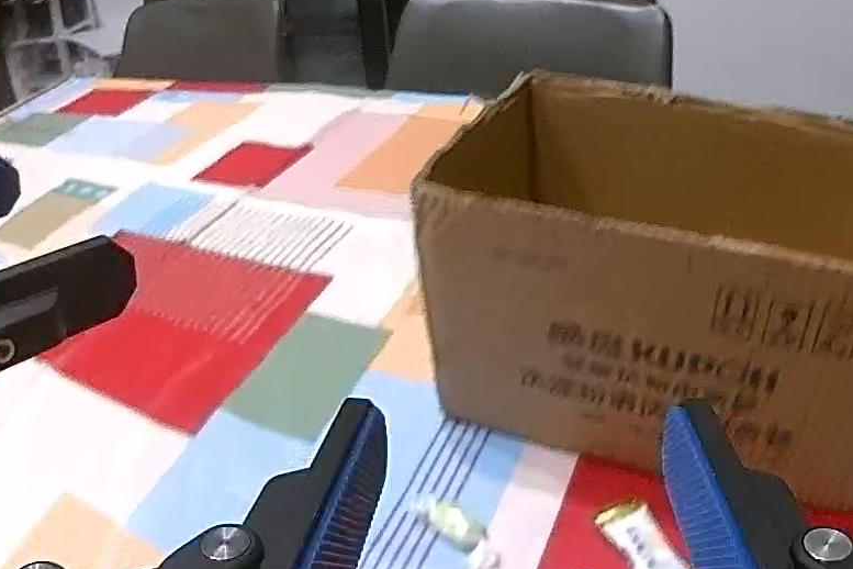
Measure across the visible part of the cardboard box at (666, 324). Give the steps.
Physical size ≈ 20.2 cm
Edges: (638, 469), (711, 101)
Size in pixels = sqrt((711 - 638)^2 + (469 - 101)^2) = 375 px
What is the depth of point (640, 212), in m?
0.416
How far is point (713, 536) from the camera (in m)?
0.089
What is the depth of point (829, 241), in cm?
37.5
